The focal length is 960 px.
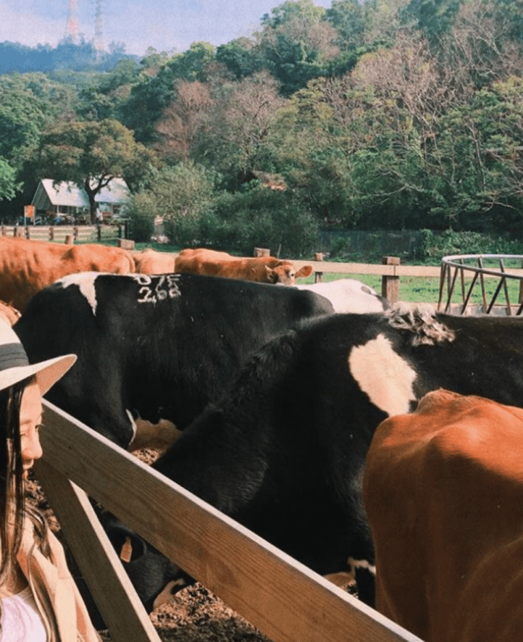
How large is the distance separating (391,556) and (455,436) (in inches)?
18.6

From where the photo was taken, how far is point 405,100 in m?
47.1

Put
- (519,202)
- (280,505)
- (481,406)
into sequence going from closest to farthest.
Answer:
1. (481,406)
2. (280,505)
3. (519,202)

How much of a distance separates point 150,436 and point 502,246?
34141 mm

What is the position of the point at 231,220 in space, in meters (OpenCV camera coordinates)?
(-1.41, -4.66, 45.11)

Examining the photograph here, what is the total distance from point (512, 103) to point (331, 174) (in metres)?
8.45

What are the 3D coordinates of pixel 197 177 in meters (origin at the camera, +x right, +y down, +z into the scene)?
(-3.29, -7.29, 49.35)

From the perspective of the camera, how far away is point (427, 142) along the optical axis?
4597 cm

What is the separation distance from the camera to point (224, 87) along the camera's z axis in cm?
7409

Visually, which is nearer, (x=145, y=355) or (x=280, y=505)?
(x=280, y=505)

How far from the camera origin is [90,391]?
22.7 feet

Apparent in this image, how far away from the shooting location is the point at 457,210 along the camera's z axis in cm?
4168

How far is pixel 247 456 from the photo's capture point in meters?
4.38

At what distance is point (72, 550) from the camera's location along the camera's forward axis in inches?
99.6

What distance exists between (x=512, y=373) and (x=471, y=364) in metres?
0.26

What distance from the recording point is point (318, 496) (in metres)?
4.35

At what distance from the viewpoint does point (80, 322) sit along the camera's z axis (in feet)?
23.3

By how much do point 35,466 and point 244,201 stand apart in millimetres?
43370

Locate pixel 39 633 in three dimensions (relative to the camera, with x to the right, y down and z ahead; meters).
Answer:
(-0.42, 0.59, 1.77)

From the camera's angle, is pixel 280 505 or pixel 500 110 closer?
pixel 280 505

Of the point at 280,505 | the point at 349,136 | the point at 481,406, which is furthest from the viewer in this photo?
the point at 349,136

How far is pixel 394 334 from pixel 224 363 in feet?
7.87

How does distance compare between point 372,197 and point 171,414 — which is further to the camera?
point 372,197
